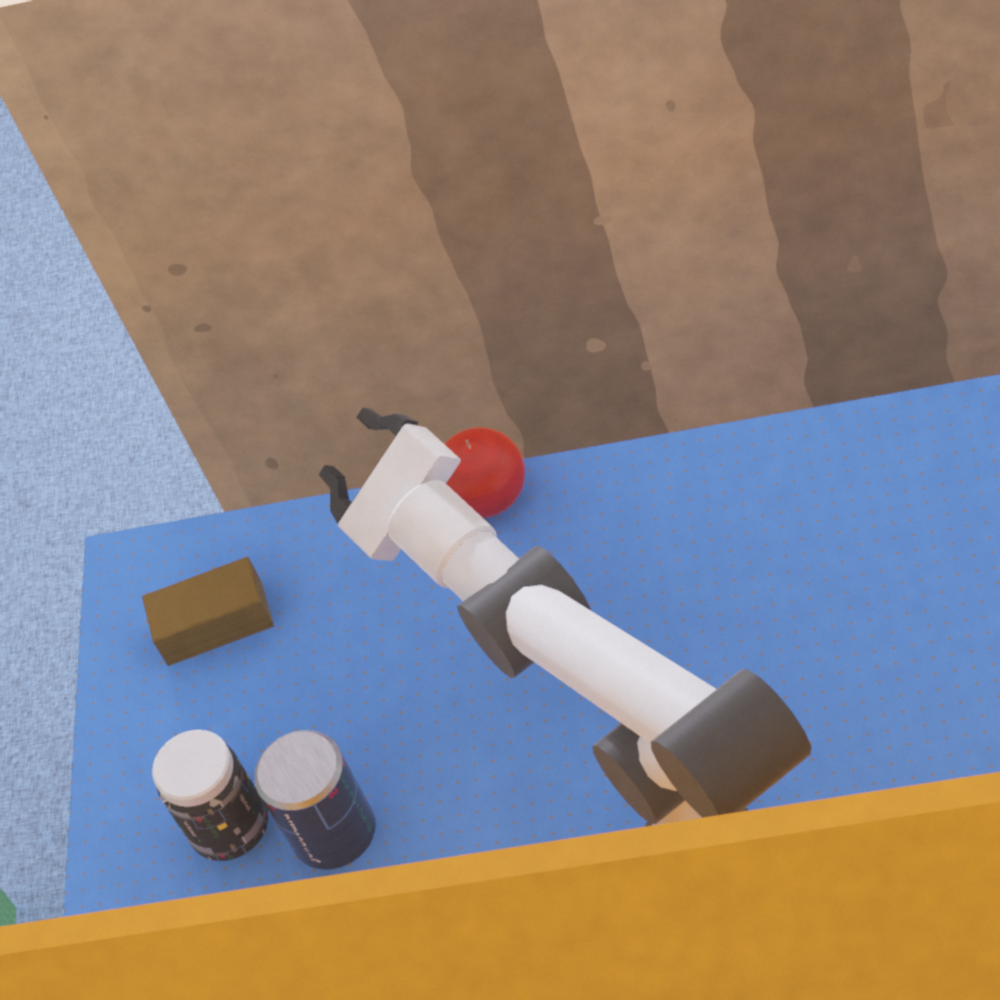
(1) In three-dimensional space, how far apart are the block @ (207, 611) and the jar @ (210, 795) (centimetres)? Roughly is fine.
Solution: 23
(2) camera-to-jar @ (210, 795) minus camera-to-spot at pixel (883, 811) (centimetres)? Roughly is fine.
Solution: 59
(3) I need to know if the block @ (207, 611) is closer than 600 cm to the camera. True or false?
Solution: True
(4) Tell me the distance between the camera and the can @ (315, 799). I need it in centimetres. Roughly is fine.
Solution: 220
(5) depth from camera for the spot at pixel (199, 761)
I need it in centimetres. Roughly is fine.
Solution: 225
